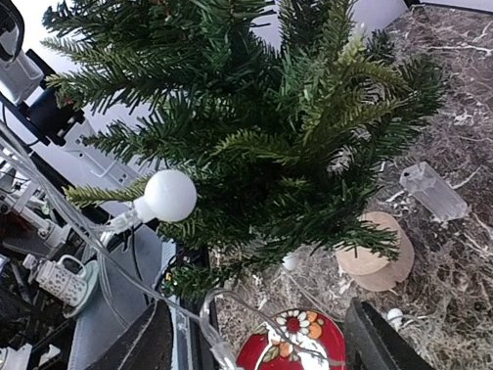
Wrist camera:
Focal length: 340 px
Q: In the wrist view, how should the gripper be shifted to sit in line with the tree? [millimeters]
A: 14 to the right / 14 up
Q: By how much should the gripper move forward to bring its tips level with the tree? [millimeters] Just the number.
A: 114
